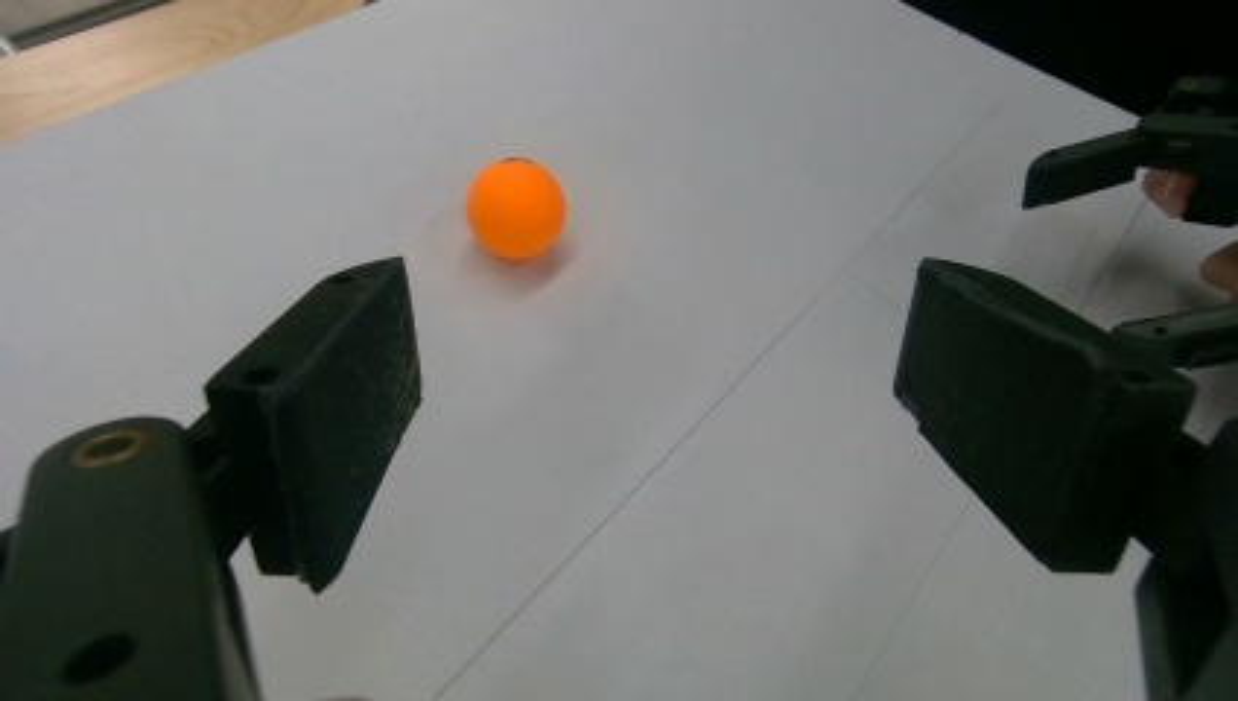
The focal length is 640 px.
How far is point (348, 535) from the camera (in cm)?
8.1
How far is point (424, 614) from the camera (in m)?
0.191
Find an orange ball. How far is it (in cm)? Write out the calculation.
Pixel: (518, 205)
Edges: (516, 159), (516, 258)
Apparent span = 258 - 159 = 99 px
Physical span ~ 3.8 cm
Distance from the camera = focal length * physical span / apparent span = 640 * 3.8 / 99 = 24.6 cm
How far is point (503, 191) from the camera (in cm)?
24.2
